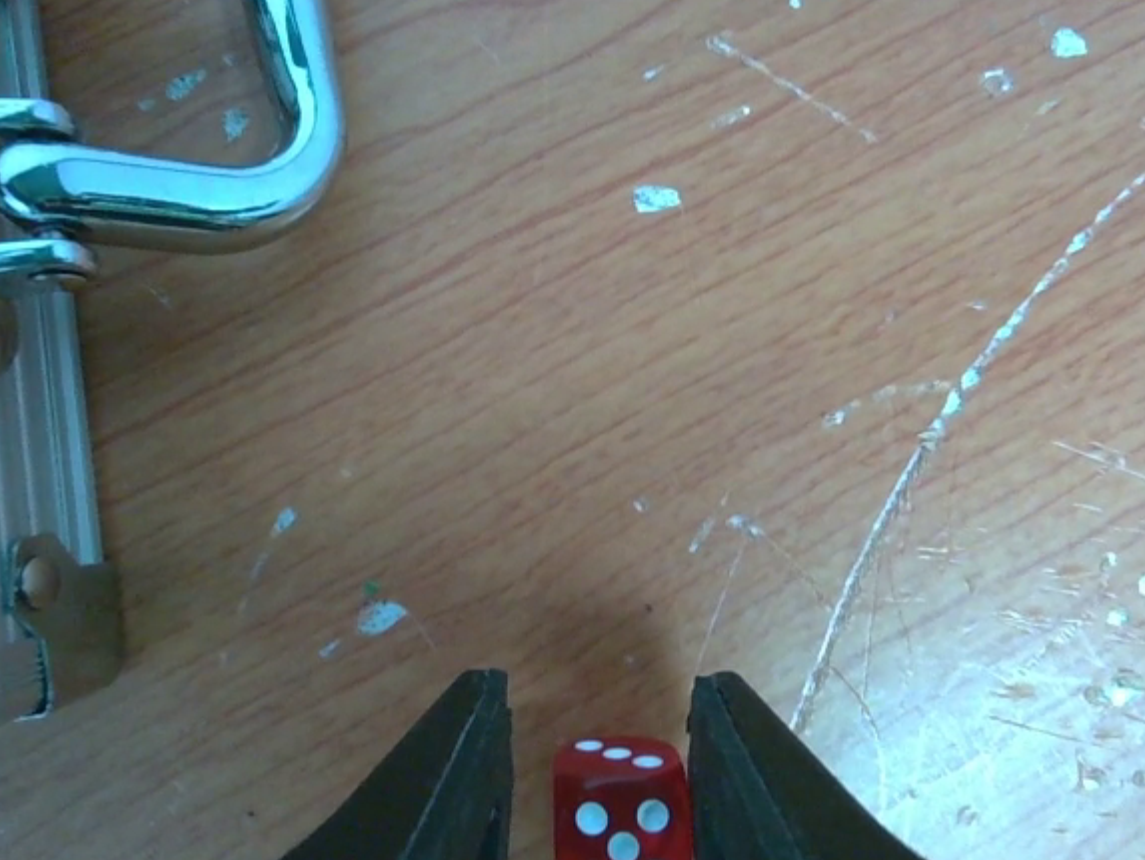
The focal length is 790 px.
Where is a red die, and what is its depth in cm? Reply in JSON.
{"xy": [622, 799], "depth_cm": 9.0}
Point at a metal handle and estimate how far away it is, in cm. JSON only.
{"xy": [92, 195], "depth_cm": 8.3}
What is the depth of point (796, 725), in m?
0.104
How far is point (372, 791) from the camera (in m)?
0.063
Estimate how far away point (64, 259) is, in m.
0.080
